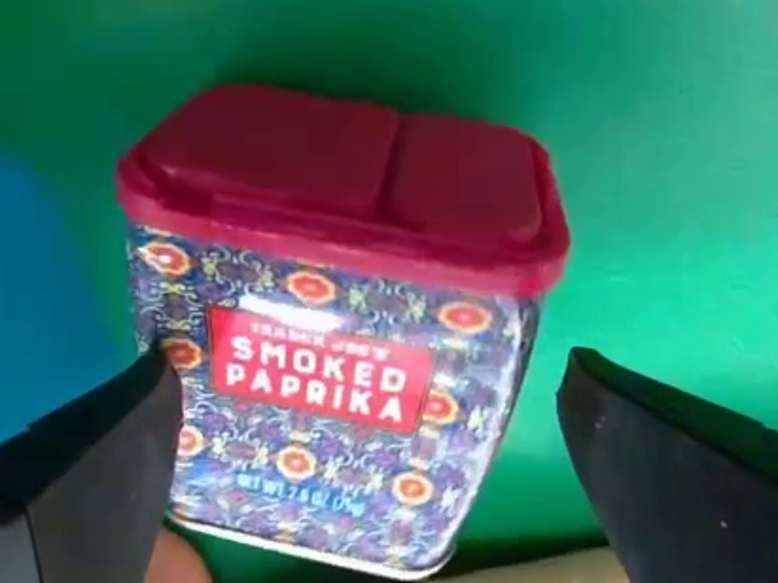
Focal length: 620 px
Measured sideways from the fingers, the position of the smoked paprika tin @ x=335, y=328 is 0.6 centimeters to the left.
